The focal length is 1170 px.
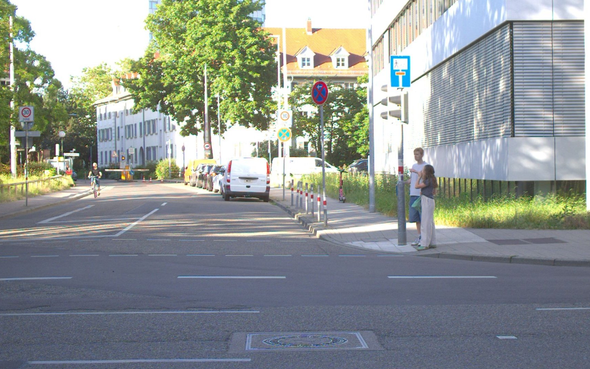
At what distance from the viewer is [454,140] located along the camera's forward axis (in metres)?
44.2

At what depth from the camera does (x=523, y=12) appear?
103ft

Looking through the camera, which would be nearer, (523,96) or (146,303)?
(146,303)

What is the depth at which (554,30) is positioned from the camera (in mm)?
31372

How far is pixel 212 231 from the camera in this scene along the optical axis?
91.8 feet

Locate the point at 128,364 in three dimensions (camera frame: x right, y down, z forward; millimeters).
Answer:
(-1274, 1365, 8999)

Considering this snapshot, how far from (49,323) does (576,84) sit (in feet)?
73.9

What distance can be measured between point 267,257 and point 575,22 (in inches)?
571

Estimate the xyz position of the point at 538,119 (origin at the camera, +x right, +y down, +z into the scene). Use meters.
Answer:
(6.52, -1.75, 31.40)

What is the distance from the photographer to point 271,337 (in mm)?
10441

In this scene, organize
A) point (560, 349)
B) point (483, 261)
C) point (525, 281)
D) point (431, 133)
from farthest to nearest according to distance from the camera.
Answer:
point (431, 133) → point (483, 261) → point (525, 281) → point (560, 349)

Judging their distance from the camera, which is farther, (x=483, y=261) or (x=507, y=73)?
(x=507, y=73)

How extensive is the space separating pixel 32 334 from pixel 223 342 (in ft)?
6.20

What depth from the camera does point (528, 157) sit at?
103 ft

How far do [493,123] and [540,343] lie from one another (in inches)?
1036

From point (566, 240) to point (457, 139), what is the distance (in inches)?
824

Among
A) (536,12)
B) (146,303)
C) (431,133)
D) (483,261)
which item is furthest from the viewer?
(431,133)

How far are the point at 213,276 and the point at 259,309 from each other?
4060 mm

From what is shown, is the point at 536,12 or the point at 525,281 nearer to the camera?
the point at 525,281

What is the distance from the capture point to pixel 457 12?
144 feet

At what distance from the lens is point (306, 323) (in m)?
11.5

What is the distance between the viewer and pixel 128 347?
390 inches

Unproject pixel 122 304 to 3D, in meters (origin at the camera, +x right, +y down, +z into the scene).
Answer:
(-1.92, 1.32, 13.08)
